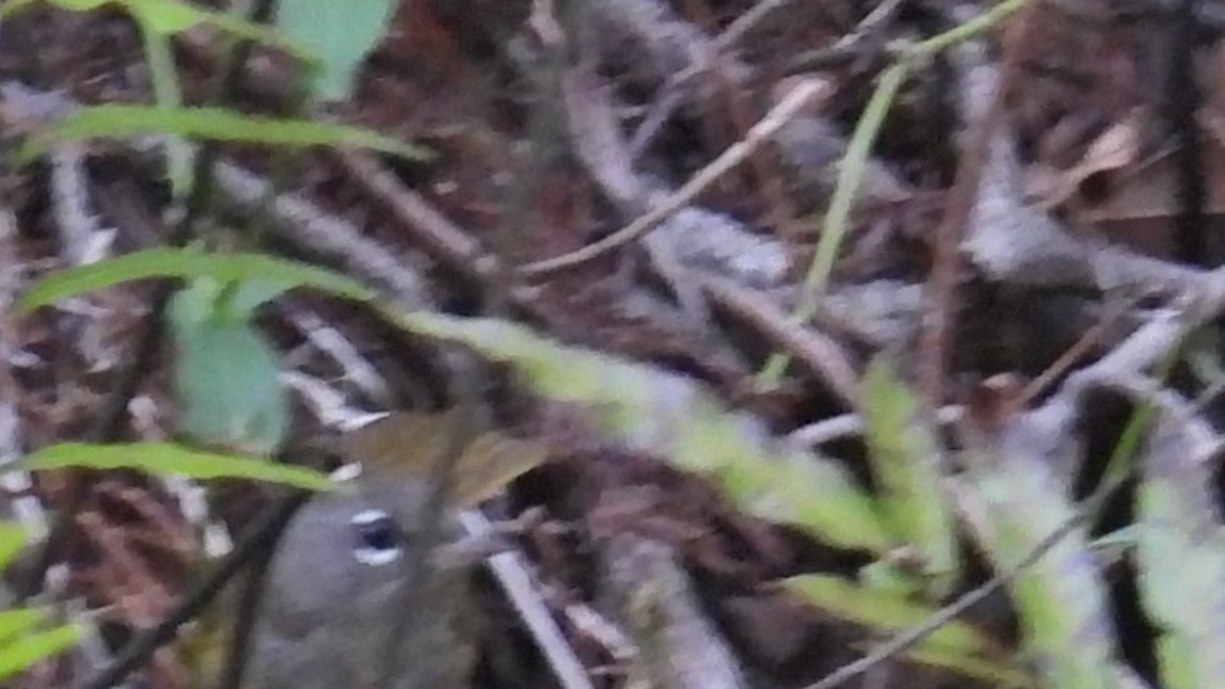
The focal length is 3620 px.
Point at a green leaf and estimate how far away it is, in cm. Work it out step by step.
Pixel: (679, 429)
Endpoints: (387, 307), (892, 541)
Size in the image = √((892 - 387)² + (541 - 307)²) = 557 px
Real size ≈ 8.3 cm
Depth = focal length × real size / size in the image = 3620 × 8.3 / 557 = 53.9 cm
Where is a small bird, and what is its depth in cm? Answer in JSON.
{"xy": [365, 587], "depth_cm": 77.4}
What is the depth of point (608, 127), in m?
0.808
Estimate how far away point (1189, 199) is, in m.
0.781
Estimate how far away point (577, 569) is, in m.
0.761
